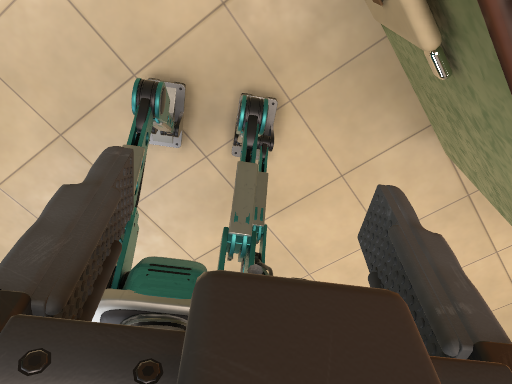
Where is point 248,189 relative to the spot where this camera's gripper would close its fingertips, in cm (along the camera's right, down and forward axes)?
(-1.2, -0.6, 51.9)

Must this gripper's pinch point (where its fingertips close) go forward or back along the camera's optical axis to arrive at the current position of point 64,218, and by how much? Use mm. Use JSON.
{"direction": "back", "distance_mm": 52}

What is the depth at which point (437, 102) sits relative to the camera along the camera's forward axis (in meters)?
0.894

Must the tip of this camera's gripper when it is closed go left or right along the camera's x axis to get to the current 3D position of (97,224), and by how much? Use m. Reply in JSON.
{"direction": "left", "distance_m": 0.043}

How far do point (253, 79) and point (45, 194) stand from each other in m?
0.836

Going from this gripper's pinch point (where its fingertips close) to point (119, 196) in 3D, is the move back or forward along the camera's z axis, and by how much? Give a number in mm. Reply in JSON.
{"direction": "back", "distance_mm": 35}

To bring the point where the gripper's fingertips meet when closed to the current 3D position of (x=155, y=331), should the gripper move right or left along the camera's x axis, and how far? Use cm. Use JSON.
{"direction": "left", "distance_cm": 1.7}

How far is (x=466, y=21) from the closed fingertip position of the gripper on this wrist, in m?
0.459

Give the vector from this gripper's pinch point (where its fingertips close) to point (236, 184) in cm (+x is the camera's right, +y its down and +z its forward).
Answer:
(-3.3, -1.5, 52.1)

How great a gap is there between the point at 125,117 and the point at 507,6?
110.4 cm

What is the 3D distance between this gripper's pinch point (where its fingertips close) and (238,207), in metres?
0.502

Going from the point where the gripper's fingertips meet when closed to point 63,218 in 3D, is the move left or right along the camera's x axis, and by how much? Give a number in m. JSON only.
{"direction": "left", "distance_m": 0.051}

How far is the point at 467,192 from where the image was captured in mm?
1381

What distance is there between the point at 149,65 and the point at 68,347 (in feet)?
3.852

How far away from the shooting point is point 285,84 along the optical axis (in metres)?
1.169

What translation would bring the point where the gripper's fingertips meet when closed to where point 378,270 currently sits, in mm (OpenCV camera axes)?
(46, 27, -15)

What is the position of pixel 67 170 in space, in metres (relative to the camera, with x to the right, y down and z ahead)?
(-0.637, -0.073, 1.321)

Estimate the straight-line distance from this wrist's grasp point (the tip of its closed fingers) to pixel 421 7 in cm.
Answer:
47.9

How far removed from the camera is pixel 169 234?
4.832 feet

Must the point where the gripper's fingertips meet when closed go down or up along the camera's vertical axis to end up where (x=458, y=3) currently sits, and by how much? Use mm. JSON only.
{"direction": "up", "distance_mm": 227}
